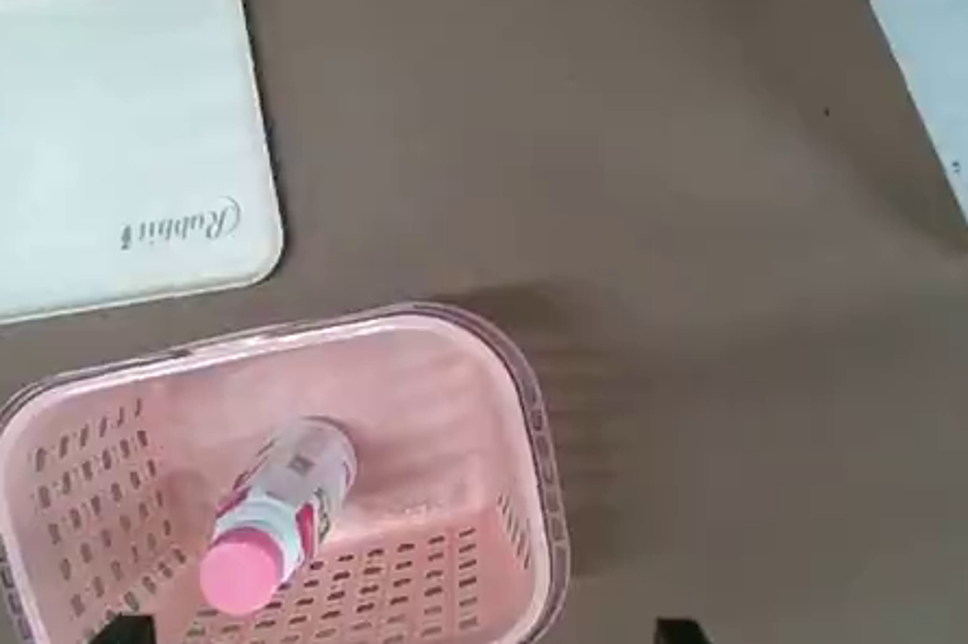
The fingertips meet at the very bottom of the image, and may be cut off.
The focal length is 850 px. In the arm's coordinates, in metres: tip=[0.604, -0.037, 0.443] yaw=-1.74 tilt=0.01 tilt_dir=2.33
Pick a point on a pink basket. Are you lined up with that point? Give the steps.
Pink basket: pixel (507, 455)
Going straight down, the gripper lands at: (460, 342)
Error right in the image: about 0.028 m
Error up in the image: about -0.043 m
Image right, in the arm's axes = (cos(yaw), sin(yaw)) = (cos(-1.74), sin(-1.74)) = (-0.168, -0.986)
Image up, in the arm's axes = (-sin(yaw), cos(yaw)) = (0.986, -0.168)
Move = error right * image right + error up * image up = 0.028 * (-0.168, -0.986) + (-0.043) * (0.986, -0.168) = (-0.047, -0.020) m
New position = tip + move = (0.604, -0.037) + (-0.047, -0.020) = (0.557, -0.057) m
Length of the move = sqrt((-0.047)^2 + (-0.020)^2) = 0.051 m
Lined up (within 0.02 m)? 0.051 >= 0.02, so no
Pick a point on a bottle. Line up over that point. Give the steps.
Bottle: pixel (272, 516)
Going straight down, the gripper lands at: (460, 342)
Error right in the image: about -0.094 m
Error up in the image: about -0.068 m
Image right, in the arm's axes = (cos(yaw), sin(yaw)) = (cos(-1.74), sin(-1.74)) = (-0.168, -0.986)
Image up, in the arm's axes = (-sin(yaw), cos(yaw)) = (0.986, -0.168)
Move = error right * image right + error up * image up = -0.094 * (-0.168, -0.986) + (-0.068) * (0.986, -0.168) = (-0.051, 0.104) m
New position = tip + move = (0.604, -0.037) + (-0.051, 0.104) = (0.553, 0.067) m
Length of the move = sqrt((-0.051)^2 + 0.104^2) = 0.116 m
Lined up already (within 0.02 m)? 0.116 >= 0.02, so no
